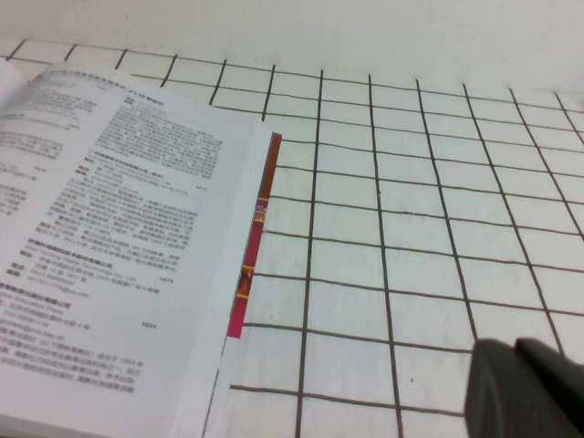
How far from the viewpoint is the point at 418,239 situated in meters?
0.376

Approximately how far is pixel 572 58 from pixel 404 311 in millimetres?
377

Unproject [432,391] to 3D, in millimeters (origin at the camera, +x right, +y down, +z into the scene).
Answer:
(73, 82, 285)

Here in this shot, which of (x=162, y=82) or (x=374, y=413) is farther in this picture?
(x=162, y=82)

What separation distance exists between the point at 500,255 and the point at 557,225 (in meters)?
0.066

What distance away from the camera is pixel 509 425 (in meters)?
0.085

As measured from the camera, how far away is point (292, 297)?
0.324 m

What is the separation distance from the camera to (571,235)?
1.303 feet

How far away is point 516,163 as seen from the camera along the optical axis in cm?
46.4

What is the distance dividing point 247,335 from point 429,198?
0.189 m

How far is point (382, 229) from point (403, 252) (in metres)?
0.024

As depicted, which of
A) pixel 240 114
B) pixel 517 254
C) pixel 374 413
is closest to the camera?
pixel 374 413

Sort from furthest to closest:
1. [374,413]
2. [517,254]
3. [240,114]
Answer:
[240,114] > [517,254] > [374,413]

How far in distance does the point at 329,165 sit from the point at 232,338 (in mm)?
186

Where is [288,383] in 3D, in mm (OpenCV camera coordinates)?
(-1, 77, 279)

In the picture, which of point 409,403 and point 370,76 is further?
point 370,76

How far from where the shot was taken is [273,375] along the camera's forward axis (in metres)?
0.282

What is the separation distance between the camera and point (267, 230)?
0.365 meters

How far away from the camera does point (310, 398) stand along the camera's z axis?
27.5cm

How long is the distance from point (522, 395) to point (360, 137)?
396 millimetres

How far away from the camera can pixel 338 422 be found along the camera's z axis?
26.6cm

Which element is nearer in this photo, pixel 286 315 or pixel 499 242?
pixel 286 315

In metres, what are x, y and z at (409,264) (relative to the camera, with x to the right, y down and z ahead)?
(0.077, 0.021, 0.356)
